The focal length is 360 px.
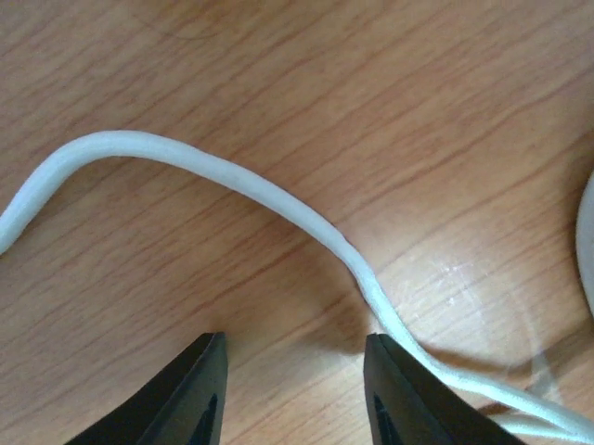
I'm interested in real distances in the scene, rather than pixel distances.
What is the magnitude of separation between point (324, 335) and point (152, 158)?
6.3cm

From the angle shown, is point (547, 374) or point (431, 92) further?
point (547, 374)

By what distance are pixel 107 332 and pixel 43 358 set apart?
1.8 centimetres

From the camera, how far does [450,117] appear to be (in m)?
0.088

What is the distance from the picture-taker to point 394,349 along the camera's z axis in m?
0.082

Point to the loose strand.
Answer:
(232, 176)

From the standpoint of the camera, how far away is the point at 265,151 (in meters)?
0.085

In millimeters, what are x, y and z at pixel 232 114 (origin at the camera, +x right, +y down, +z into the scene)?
(-14, -25, 83)

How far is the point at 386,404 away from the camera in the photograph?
0.084 meters

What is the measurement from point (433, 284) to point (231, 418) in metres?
0.068

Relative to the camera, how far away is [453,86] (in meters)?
0.086

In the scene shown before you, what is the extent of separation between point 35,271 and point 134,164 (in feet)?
0.118

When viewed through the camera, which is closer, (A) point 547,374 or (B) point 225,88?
(B) point 225,88

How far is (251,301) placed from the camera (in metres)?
0.094

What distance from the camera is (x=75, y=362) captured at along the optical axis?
0.094m

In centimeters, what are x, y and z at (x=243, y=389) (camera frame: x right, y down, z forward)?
(-1.4, 4.6, 10.0)

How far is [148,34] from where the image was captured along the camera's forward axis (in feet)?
0.253

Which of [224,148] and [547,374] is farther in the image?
[547,374]
